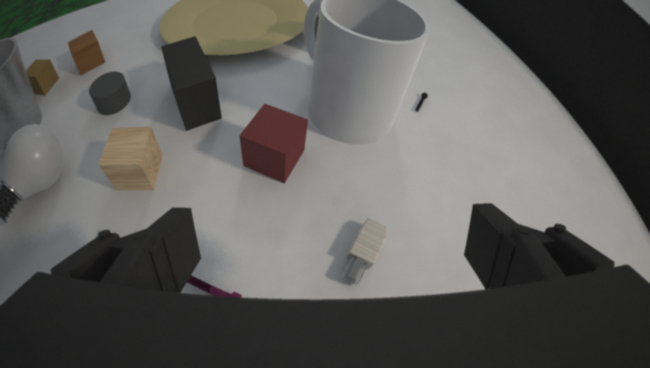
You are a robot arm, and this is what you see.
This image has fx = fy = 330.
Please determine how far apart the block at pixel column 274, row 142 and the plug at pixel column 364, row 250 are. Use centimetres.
9.4 cm

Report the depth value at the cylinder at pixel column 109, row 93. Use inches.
9.7 in

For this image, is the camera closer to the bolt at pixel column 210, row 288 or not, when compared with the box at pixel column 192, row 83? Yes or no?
Yes

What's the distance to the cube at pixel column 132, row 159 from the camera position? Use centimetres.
20.3 cm

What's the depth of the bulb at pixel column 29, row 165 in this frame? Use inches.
7.0 in

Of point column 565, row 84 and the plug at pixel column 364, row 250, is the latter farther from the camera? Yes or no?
No

